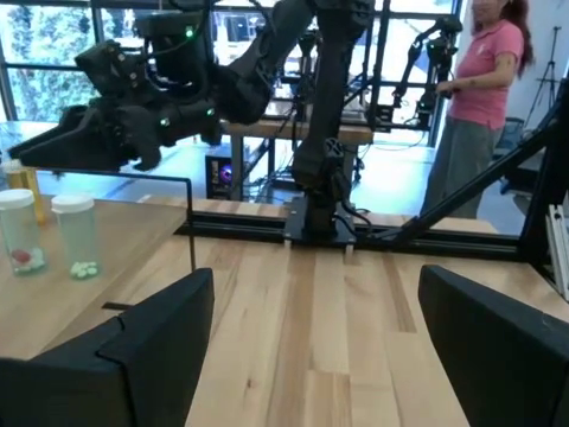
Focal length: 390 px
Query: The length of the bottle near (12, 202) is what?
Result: Around 6.4 cm
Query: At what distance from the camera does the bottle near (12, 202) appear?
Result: Around 26.8 cm
